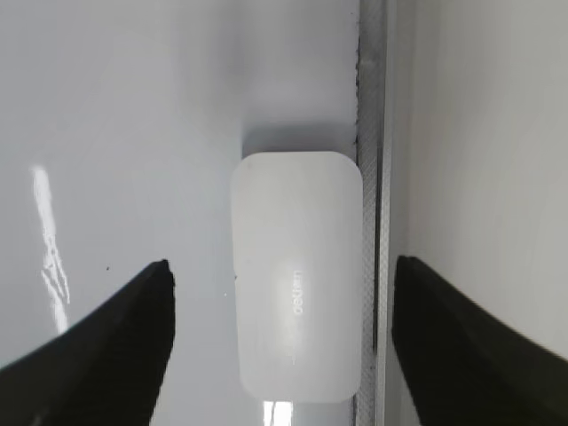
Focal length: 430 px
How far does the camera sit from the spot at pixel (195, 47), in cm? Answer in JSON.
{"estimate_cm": 22}

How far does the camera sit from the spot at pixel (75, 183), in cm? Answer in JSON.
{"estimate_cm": 24}

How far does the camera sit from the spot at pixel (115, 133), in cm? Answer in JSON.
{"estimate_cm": 23}

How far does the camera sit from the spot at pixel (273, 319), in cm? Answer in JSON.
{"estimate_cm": 24}

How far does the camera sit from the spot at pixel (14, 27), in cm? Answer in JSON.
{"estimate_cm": 22}

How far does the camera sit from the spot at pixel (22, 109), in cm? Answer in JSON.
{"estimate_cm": 23}

